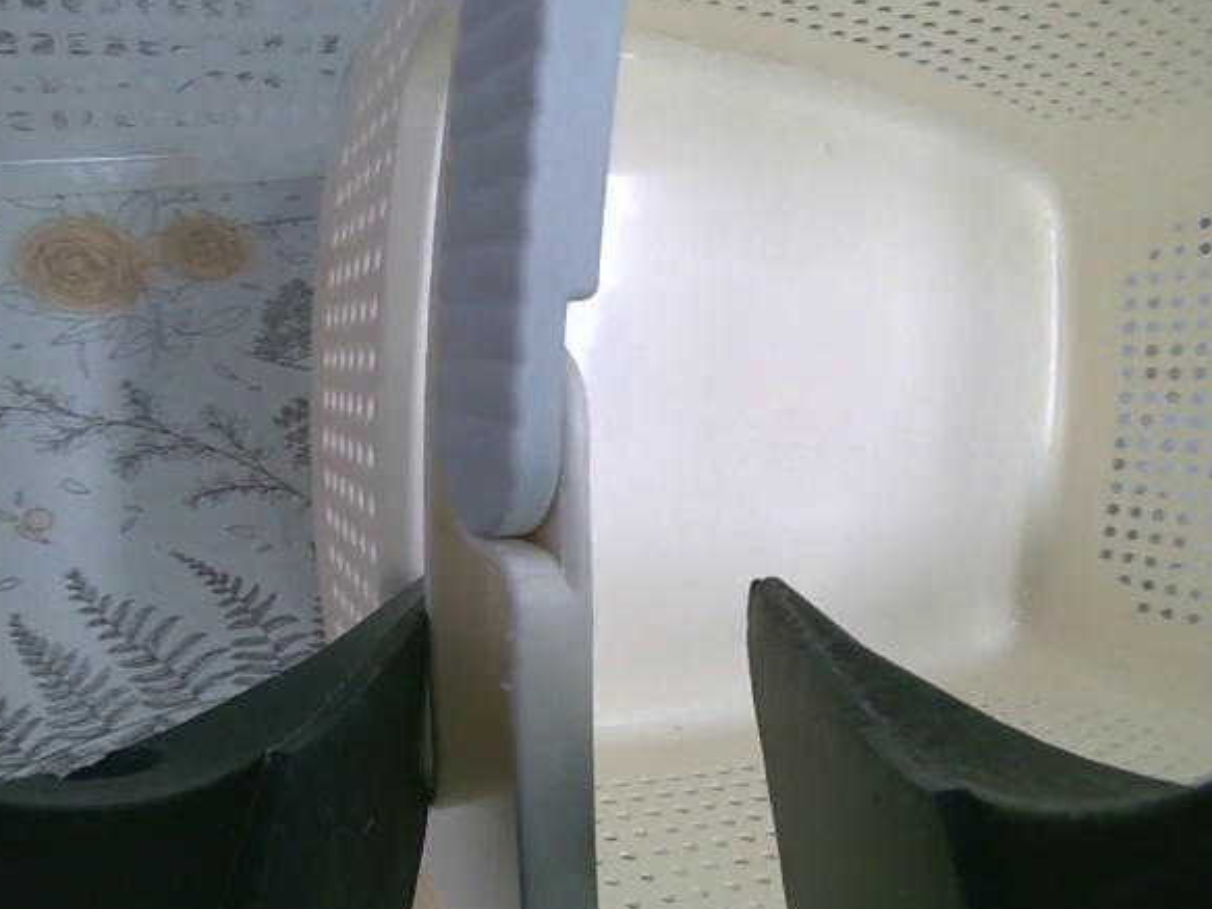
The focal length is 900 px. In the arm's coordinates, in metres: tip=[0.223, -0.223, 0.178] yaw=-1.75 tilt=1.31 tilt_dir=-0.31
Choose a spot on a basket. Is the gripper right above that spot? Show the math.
Basket: at (1028, 335)
Going straight down, the gripper lands at: (384, 732)
Error right in the picture ≈ 0.234 m
Error up in the picture ≈ 0.166 m
Picture right, in the arm's axes = (cos(yaw), sin(yaw)) = (cos(-1.75), sin(-1.75)) = (-0.178, -0.984)
Picture up, in the arm's axes = (-sin(yaw), cos(yaw)) = (0.984, -0.178)
Move = error right * picture right + error up * picture up = 0.234 * (-0.178, -0.984) + 0.166 * (0.984, -0.178) = (0.122, -0.260) m
New position = tip + move = (0.223, -0.223) + (0.122, -0.260) = (0.345, -0.483) m
Length of the move = sqrt(0.122^2 + (-0.260)^2) = 0.287 m
Lined up (within 0.02 m)? 0.287 >= 0.02, so no
